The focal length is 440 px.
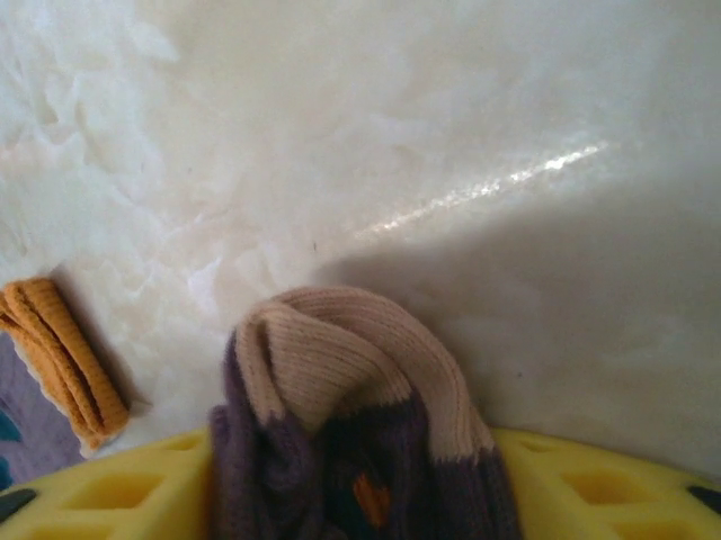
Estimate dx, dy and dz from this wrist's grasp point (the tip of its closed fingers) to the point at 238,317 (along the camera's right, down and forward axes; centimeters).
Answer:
(-3.5, -2.3, 3.0)

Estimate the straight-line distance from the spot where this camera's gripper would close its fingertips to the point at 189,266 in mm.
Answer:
71

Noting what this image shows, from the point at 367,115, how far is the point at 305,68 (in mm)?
16

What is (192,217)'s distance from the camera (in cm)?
11.9

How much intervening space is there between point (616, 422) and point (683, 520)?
0.018 meters

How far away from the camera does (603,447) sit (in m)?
0.075

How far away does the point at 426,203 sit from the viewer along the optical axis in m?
0.078

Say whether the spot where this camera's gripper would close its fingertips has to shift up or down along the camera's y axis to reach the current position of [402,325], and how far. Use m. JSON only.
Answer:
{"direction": "up", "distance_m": 0.026}

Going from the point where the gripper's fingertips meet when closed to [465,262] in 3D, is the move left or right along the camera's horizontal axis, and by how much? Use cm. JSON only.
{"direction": "right", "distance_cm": 1.8}

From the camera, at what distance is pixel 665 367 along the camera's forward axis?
65mm

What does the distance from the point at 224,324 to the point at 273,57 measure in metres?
0.074

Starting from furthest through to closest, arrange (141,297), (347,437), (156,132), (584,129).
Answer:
(141,297) > (156,132) > (347,437) > (584,129)

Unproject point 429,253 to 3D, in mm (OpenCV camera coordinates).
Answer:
(13, -4, 82)

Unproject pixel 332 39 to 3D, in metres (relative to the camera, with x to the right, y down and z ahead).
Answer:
(-0.005, -0.041, 0.077)

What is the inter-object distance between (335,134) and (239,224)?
3.8cm

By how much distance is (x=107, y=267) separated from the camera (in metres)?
0.158

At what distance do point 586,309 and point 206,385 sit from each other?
12.0 cm

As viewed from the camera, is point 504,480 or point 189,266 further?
point 189,266

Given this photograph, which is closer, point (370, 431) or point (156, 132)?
point (370, 431)

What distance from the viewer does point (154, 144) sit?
117 millimetres

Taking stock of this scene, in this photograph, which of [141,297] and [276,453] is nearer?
[276,453]

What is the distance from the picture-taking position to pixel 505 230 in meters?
0.072

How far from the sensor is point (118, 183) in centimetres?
13.4

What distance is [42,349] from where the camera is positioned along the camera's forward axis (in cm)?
18.1

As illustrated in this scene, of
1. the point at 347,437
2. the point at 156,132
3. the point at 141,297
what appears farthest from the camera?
the point at 141,297

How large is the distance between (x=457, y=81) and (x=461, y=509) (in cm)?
6.8

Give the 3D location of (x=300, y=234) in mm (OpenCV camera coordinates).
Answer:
(-13, -9, 98)
